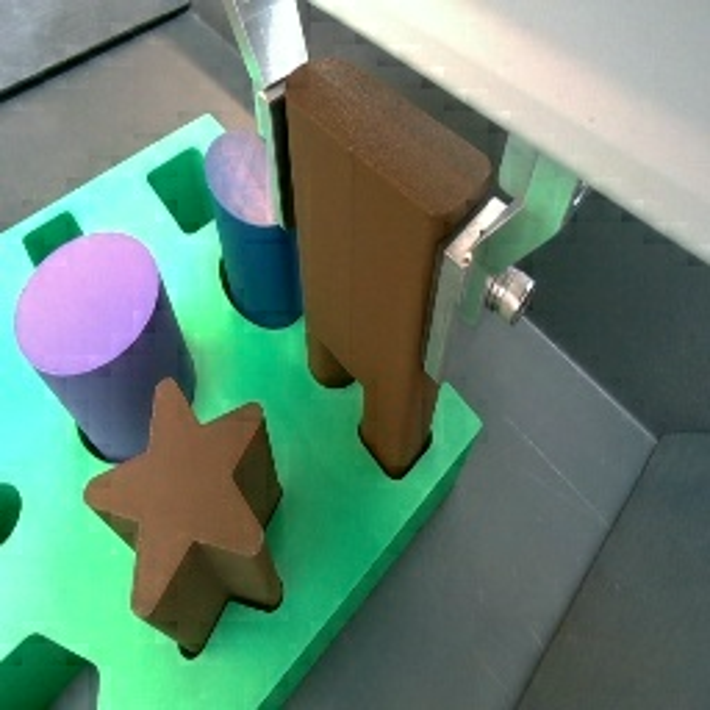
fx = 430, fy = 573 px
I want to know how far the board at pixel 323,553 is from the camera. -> about 16.2 centimeters
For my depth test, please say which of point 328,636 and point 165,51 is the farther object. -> point 165,51
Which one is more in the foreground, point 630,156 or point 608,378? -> point 630,156
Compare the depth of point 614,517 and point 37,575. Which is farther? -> point 614,517
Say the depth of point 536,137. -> about 7.3 centimeters
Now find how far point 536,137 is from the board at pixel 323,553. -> about 12.9 centimeters
